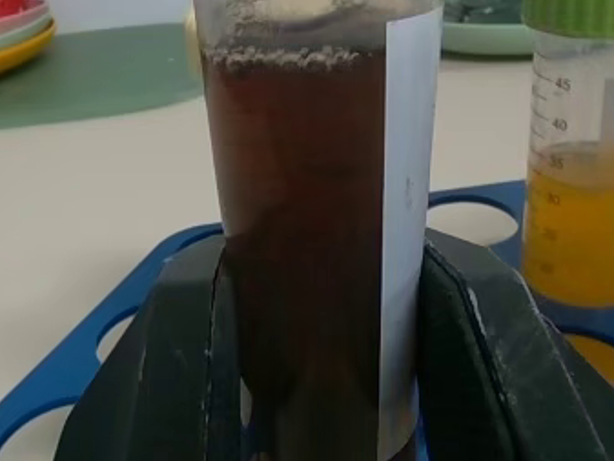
What depth does the camera see the surface at 363,235 at, in inches?
Answer:
3.1
Measure the surface at 367,307 to the surface at 39,53, straight line. Report lengths in inches.
Answer:
21.3
Along the viewing direction, how far away is the surface at 554,235, in inches?
Answer:
6.7
Need depth of the surface at 602,385 from the camera. Report lengths in inches.
Answer:
2.6
At what distance from the camera does the surface at 39,53 appear, in inches?
Answer:
21.8
